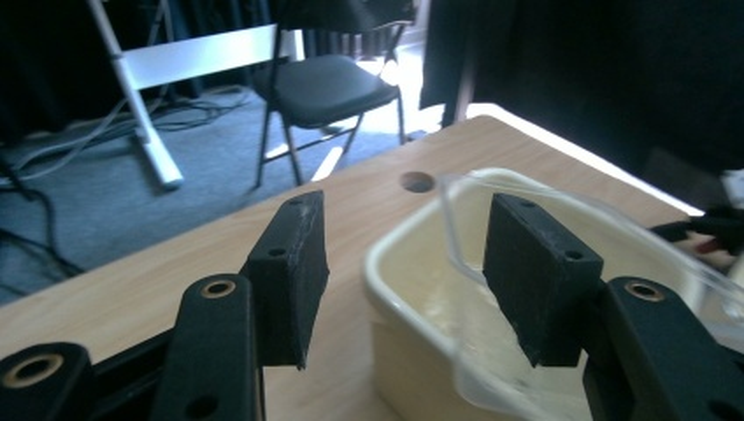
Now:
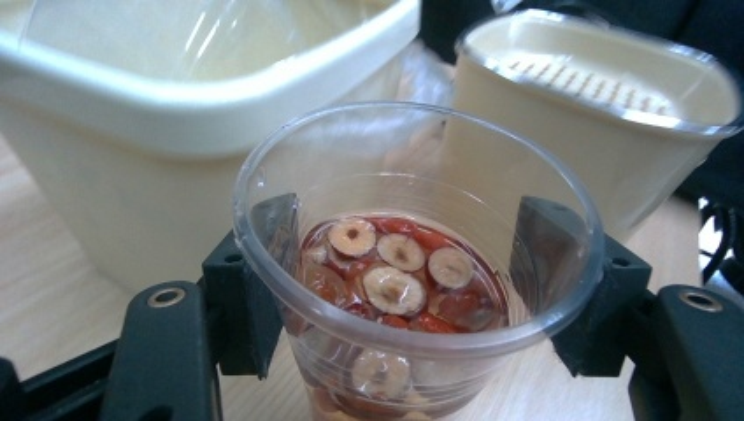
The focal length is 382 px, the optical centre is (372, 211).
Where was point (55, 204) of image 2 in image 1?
[379, 363]
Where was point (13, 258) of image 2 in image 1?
[322, 368]
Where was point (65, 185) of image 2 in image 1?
[411, 375]
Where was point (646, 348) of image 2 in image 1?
on the gripper
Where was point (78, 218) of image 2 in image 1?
[397, 381]
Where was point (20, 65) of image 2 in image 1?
[465, 372]
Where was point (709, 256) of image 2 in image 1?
out of view
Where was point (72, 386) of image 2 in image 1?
on the gripper
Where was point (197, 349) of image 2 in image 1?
on the gripper
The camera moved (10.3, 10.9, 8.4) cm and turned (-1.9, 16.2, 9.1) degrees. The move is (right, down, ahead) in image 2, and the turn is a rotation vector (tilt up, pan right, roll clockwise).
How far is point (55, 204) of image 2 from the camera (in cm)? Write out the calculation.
Same point in image 1: (379, 363)
Lens distortion: small
With the camera's turn undone = (379, 363) rotated by (1.9, -16.2, -9.1) degrees = (293, 358)
Parallax in x = 293 - 55 = 238 px
Pixels from centre = 293 - 372 = -79 px
Depth = (focal length × move right - pixels from centre × move ahead) / parallax = (382 × 10.3 - (-79) × 8.4) / 238 = (3934.6 - (-663.6)) / 238 = 4598.2 / 238 = 19.3 cm
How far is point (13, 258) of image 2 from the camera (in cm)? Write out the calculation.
Same point in image 1: (322, 368)
Lens distortion: small
With the camera's turn undone = (322, 368) rotated by (1.9, -16.2, -9.1) degrees = (234, 379)
Parallax in x = 234 - 13 = 221 px
Pixels from centre = 234 - 372 = -138 px
Depth = (focal length × move right - pixels from centre × move ahead) / parallax = (382 × 10.3 - (-138) × 8.4) / 221 = (3934.6 - (-1159.2)) / 221 = 5093.8 / 221 = 23.0 cm
